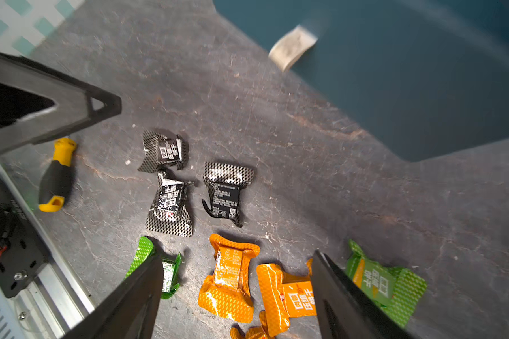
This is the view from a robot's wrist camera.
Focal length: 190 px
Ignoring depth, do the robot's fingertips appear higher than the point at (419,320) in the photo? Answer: yep
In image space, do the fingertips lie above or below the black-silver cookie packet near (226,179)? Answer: below
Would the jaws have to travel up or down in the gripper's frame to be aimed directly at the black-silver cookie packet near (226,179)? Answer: down
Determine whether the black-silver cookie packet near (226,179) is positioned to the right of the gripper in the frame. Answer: nope
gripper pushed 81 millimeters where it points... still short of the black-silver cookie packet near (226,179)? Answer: yep
